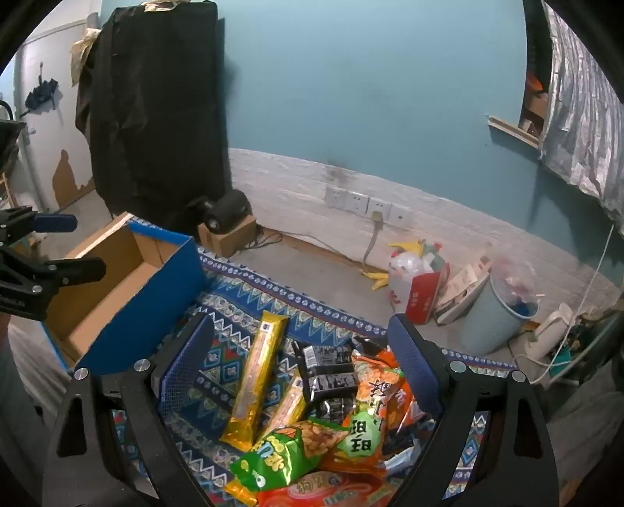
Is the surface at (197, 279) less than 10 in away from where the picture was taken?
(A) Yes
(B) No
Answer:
(B) No
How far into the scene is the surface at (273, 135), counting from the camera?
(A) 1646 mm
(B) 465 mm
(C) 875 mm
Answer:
(C) 875 mm
